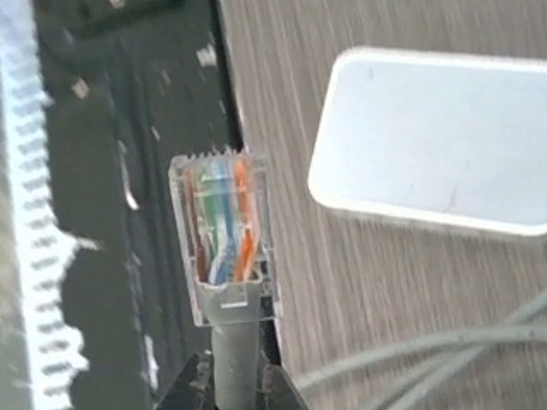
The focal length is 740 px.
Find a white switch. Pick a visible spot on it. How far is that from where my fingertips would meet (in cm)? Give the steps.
Where the fingertips would meet: pixel (236, 379), depth ~ 14.9 cm
White switch: pixel (448, 139), depth ~ 30.0 cm
Ahead = object depth - fingertip depth = 30.0 - 14.9 = 15.1 cm
Right of the fingertips ~ 8.3 cm
Down from the fingertips ~ -7.8 cm
Distance = sqrt(ahead**2 + right**2 + down**2) = sqrt(15.1**2 + 8.3**2 + (-7.8)**2) = 18.9 cm
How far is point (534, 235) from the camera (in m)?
0.28
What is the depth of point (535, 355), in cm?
29.8
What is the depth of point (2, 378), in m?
0.38
